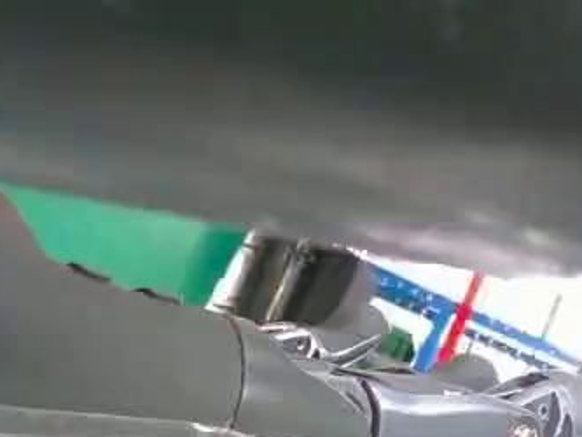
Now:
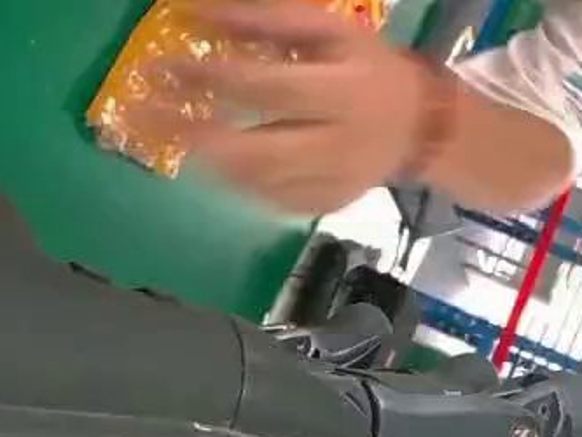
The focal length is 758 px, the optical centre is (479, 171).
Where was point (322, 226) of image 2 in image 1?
hidden
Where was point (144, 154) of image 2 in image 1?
hidden
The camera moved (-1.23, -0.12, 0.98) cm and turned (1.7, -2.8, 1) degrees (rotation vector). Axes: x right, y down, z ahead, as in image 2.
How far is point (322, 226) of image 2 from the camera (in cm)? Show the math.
In image 1: hidden, so can't triangulate
Depth: about 97.7 cm
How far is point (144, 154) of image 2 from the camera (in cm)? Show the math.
In image 1: hidden, so can't triangulate
Depth: about 56.5 cm
